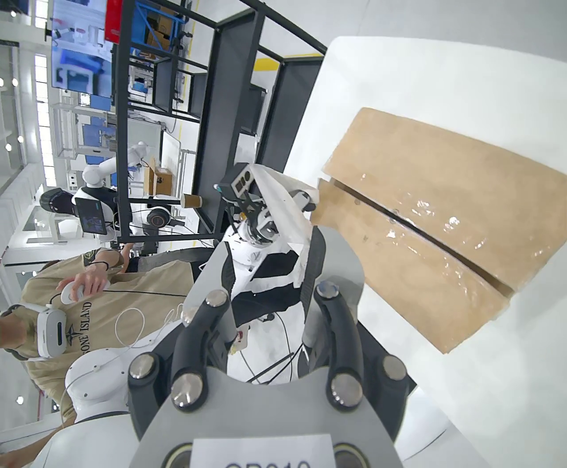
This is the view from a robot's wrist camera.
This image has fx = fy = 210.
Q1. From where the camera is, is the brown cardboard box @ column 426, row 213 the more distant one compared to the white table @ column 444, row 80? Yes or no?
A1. no

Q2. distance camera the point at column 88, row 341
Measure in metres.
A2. roughly 0.681 m

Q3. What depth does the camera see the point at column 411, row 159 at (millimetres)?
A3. roughly 282 mm

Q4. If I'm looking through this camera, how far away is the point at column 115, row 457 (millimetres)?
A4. roughly 271 mm

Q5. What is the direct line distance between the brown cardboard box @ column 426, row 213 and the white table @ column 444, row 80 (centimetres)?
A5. roughly 32.1 cm

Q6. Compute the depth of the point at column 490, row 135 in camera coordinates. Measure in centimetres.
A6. roughly 32.5 cm

